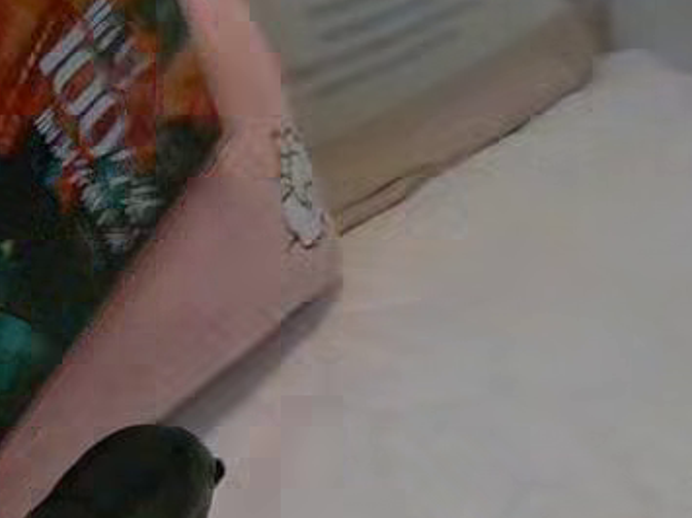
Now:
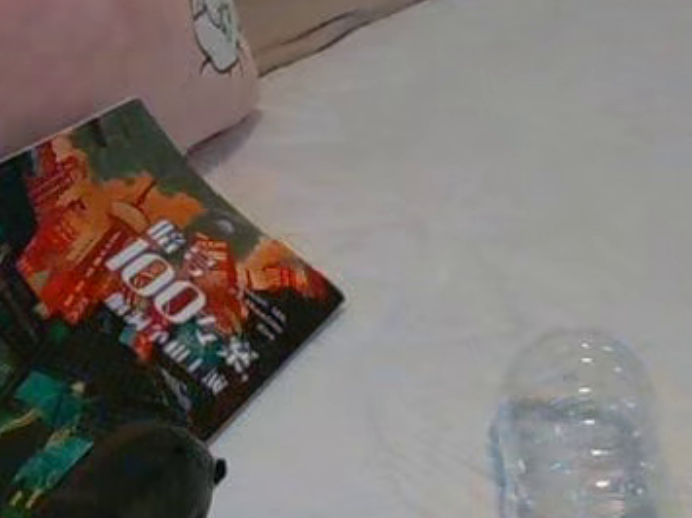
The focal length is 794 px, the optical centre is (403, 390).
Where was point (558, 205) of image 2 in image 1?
[669, 360]
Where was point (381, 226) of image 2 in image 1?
[486, 398]
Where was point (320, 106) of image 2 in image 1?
[402, 266]
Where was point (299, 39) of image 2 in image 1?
[371, 198]
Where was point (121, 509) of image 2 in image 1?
on the gripper
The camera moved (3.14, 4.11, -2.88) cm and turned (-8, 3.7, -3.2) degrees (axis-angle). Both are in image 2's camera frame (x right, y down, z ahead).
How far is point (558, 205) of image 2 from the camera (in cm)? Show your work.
Match in image 1: (669, 360)
Lens distortion: small
Without the rotation = (669, 360) rotated by (8, -3.7, 3.2) degrees = (621, 263)
Shift in x = 621 - 558 = 63 px
Pixels from centre = 621 - 403 = 218 px
Depth = (focal length * move right - pixels from centre * move ahead) / shift = (794 * 3.14 - 218 * (-2.88)) / 63 = (2493.16 - (-627.84)) / 63 = 3121 / 63 = 49.5 cm
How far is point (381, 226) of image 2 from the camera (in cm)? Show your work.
Match in image 1: (486, 398)
Lens distortion: small
Without the rotation = (486, 398) rotated by (8, -3.7, 3.2) degrees = (437, 290)
Shift in y = 290 - 226 = 64 px
Pixels from centre = 290 - 390 = -100 px
Depth = (focal length * move down - pixels from centre * move ahead) / shift = (794 * 4.11 - (-100) * (-2.88)) / 64 = (3263.34 - 288) / 64 = 2975.34 / 64 = 46.5 cm
